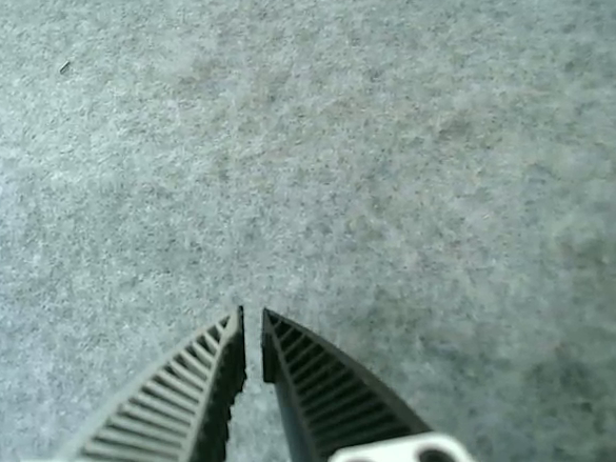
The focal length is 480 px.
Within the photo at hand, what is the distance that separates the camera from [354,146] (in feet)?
0.588

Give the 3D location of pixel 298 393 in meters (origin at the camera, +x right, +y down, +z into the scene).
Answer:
(-0.002, 0.034, 0.099)

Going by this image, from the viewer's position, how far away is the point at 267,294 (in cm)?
16.7

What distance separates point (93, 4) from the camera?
218mm

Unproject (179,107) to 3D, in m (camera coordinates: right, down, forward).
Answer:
(-0.053, -0.050, 0.195)

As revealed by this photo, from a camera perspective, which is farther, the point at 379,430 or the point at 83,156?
the point at 83,156

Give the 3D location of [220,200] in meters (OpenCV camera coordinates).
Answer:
(-0.033, -0.012, 0.180)

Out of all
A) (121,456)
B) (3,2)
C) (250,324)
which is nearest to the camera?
(121,456)

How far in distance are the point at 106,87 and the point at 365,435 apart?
0.179 metres

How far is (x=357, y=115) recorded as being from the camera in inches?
7.20

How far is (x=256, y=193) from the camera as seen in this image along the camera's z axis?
17.9 centimetres

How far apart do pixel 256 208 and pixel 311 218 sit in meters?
0.021

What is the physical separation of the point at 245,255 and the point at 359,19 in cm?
10.6

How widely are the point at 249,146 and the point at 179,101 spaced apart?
0.038 metres

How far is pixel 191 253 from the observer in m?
0.175

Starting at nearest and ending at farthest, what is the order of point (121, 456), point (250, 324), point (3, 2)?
point (121, 456)
point (250, 324)
point (3, 2)

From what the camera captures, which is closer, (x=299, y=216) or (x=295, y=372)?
(x=295, y=372)

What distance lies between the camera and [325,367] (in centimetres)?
10.5

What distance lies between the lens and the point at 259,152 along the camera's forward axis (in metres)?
0.184

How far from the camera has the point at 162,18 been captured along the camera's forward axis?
21.0 centimetres

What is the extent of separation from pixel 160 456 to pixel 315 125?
13.3 cm

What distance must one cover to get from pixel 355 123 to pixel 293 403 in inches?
4.55

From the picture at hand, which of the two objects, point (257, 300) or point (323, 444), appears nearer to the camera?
point (323, 444)
